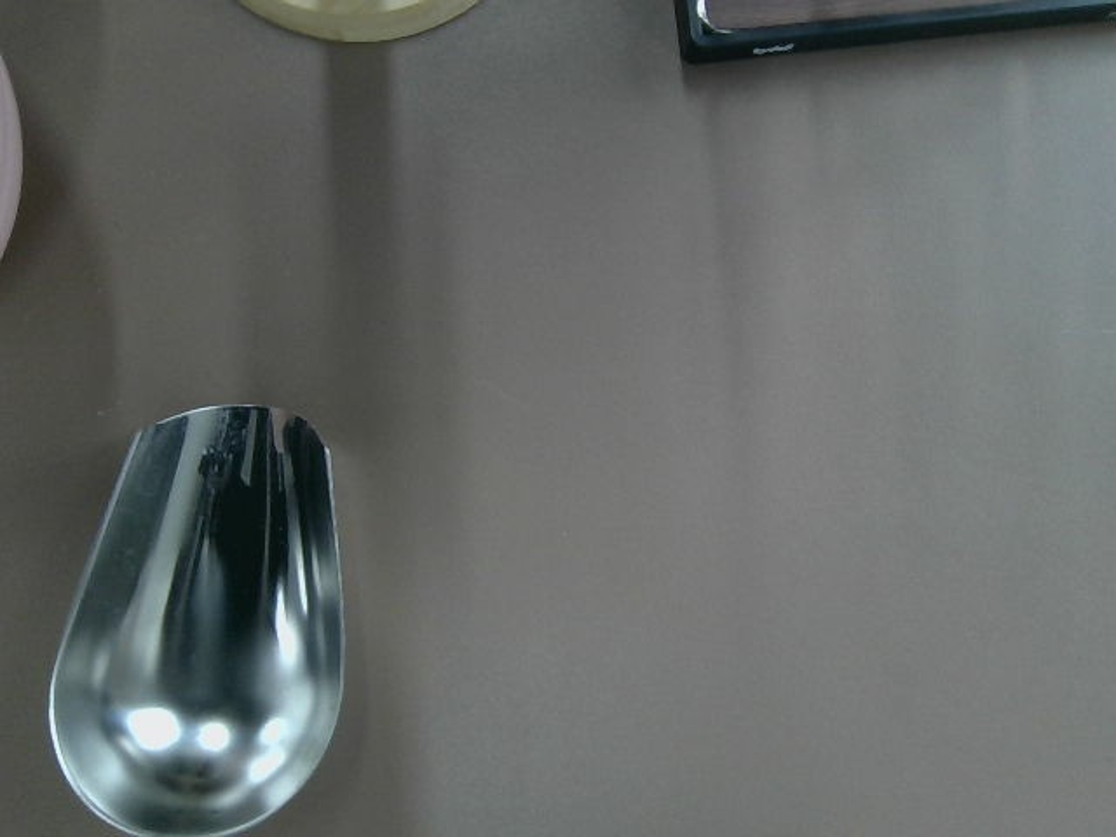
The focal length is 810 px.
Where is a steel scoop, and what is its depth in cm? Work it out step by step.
Pixel: (201, 611)
Edges: (67, 620), (342, 620)
Size in pixels = 342 − 67 = 275 px
Real size ≈ 9.1 cm
Depth = focal length × real size / size in pixels = 810 × 9.1 / 275 = 26.8 cm
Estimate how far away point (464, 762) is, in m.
0.32
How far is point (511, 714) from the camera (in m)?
0.32
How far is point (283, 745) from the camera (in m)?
0.28
